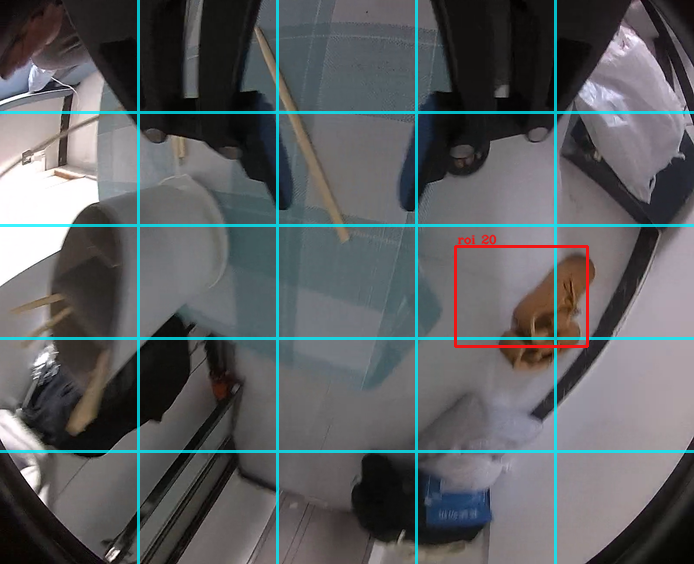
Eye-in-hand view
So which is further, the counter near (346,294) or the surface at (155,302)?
counter near (346,294)
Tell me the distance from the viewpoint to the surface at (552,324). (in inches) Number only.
19.2
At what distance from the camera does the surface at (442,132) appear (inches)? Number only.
2.7
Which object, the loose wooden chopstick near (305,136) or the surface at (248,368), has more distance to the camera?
surface at (248,368)
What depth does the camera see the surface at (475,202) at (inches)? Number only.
21.0
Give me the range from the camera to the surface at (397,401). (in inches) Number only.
32.7
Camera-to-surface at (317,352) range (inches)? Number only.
9.4
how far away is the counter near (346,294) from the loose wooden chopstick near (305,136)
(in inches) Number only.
4.7
